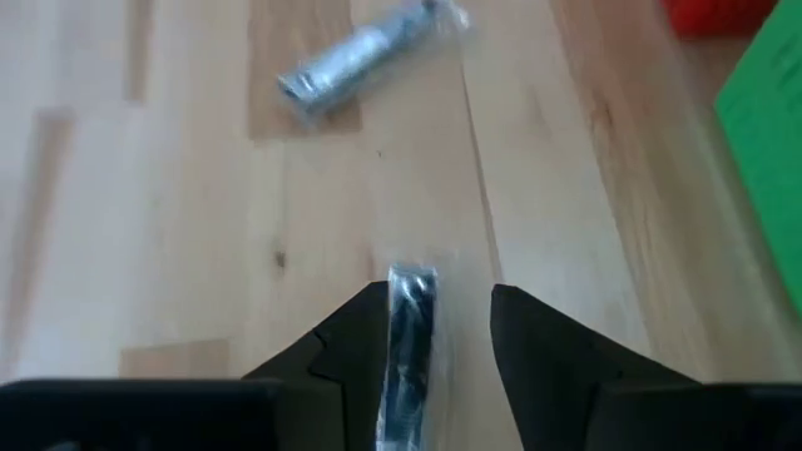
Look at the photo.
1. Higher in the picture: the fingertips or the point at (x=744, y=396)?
the fingertips
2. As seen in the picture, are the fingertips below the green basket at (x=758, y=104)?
yes
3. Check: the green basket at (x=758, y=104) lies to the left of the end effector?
no
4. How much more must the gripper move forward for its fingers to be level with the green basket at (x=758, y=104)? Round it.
roughly 4 cm
